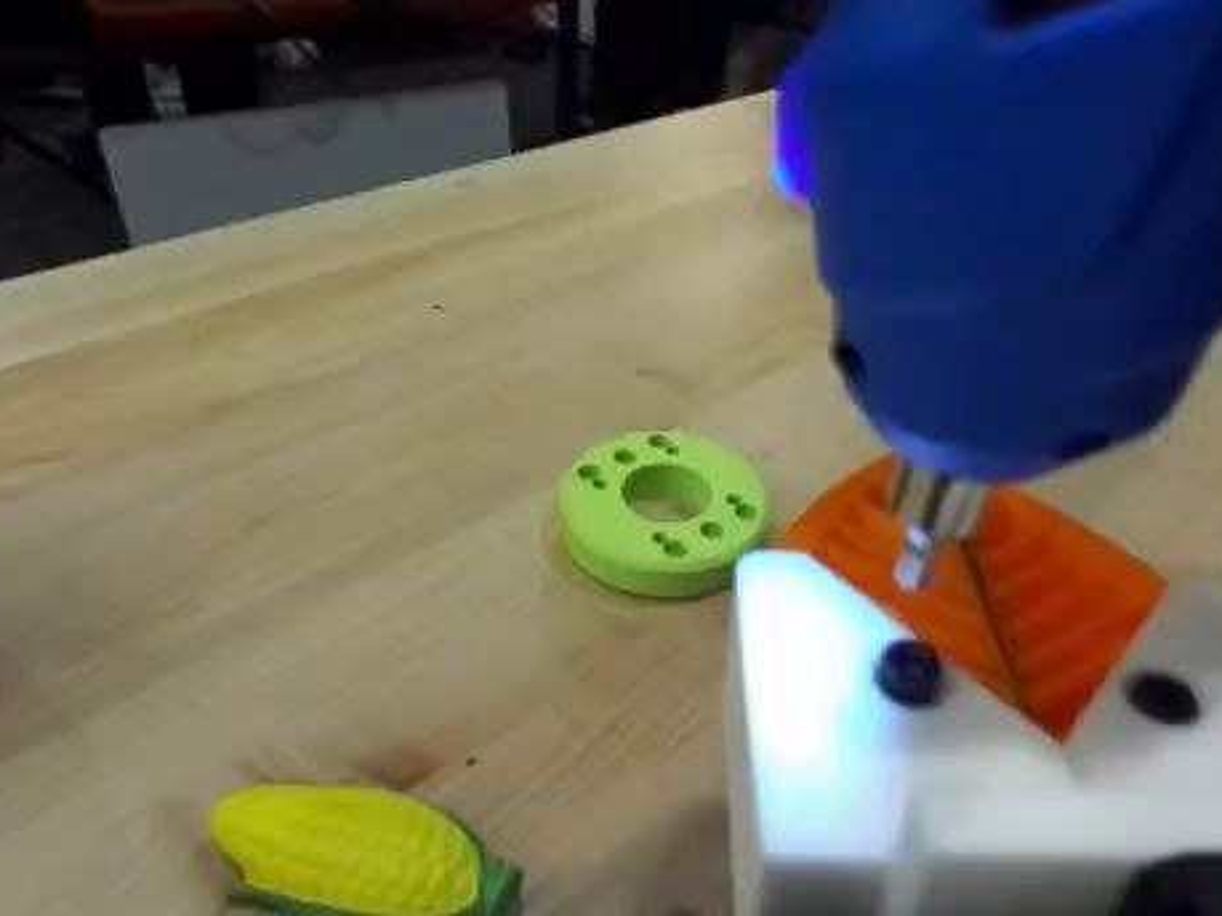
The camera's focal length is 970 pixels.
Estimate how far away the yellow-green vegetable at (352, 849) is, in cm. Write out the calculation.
Physical span ≈ 7.8 cm
Opposite edges: (214, 849), (483, 849)
Span in pixels = 483 - 214 = 269 px
Depth = focal length · physical span / span in pixels = 970 · 7.8 / 269 = 28.1 cm
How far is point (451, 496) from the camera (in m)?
0.425
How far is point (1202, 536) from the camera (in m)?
0.451
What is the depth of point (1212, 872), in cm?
8.5
